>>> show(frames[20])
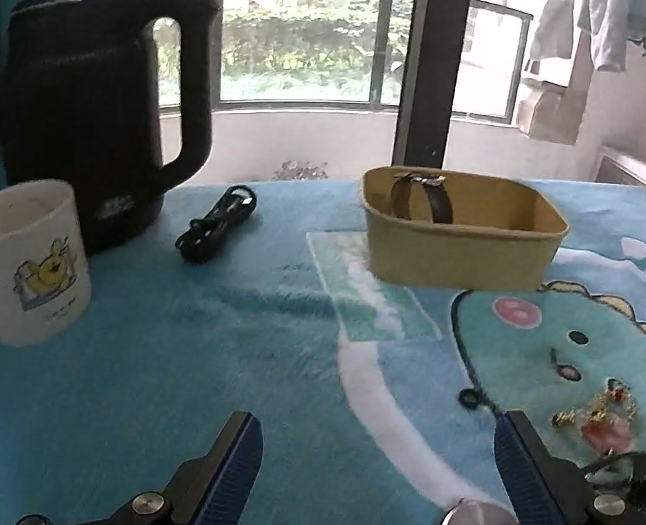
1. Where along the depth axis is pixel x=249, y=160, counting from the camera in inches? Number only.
75.0
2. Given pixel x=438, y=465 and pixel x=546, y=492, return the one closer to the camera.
pixel x=546, y=492
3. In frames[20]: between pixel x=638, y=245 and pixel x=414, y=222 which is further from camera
pixel x=638, y=245
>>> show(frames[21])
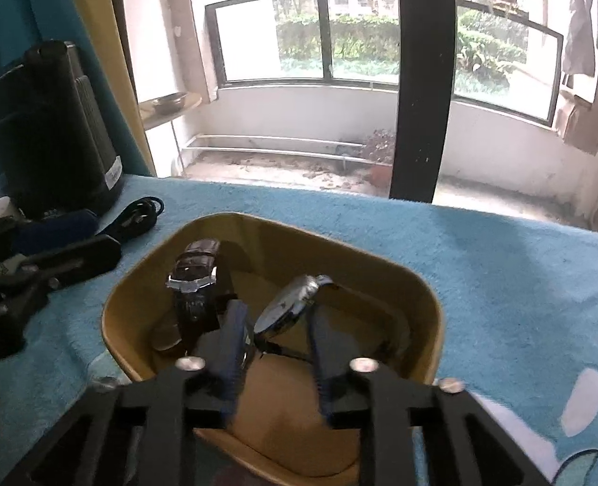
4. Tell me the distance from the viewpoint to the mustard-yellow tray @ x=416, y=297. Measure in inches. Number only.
5.2
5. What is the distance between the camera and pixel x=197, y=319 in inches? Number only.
4.9
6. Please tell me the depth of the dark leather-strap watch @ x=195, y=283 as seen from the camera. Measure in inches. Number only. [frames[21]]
4.8
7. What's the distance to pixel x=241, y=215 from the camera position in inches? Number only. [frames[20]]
15.1
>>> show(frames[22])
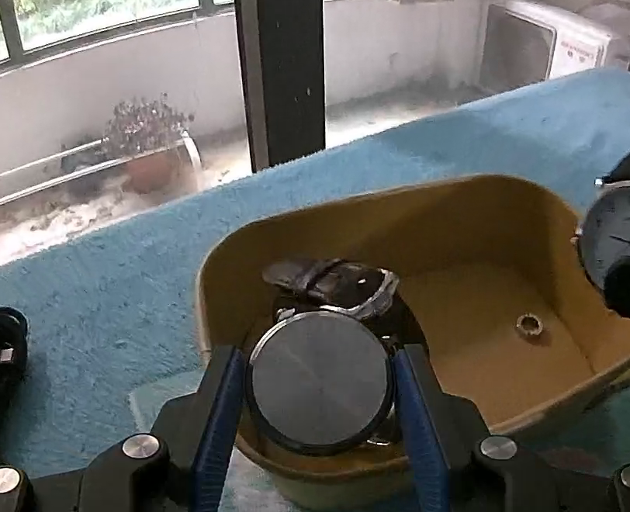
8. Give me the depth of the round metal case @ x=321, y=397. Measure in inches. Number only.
4.5
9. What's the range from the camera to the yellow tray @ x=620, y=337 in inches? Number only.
6.4
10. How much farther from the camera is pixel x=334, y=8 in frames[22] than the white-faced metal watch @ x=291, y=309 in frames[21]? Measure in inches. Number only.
63.2
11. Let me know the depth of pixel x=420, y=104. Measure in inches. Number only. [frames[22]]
81.6
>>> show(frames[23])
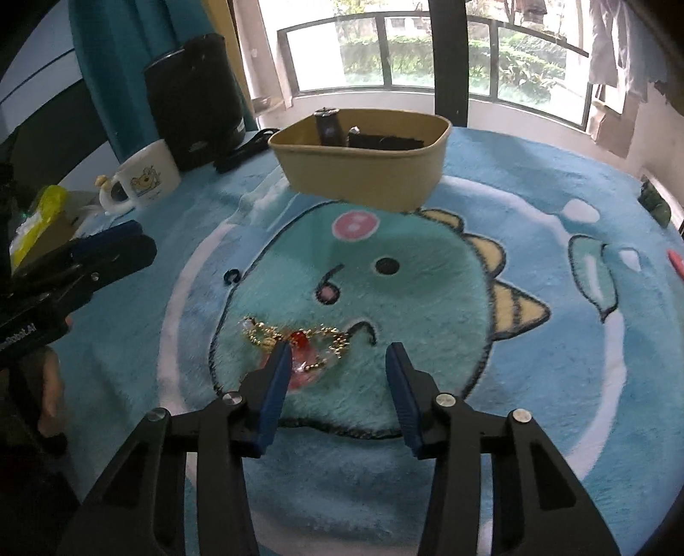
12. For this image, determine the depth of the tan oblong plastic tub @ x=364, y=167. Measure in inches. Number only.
7.0
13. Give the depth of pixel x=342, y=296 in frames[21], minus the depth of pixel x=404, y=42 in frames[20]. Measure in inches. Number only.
-64.3
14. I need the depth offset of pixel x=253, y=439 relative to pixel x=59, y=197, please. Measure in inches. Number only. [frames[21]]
-4.3
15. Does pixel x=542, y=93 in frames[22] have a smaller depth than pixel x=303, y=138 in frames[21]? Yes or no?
Yes
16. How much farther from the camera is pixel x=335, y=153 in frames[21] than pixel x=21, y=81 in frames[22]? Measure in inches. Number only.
15.5
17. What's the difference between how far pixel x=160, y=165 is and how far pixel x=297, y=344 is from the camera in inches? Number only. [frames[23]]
5.8
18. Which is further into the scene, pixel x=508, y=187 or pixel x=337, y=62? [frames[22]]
pixel x=337, y=62
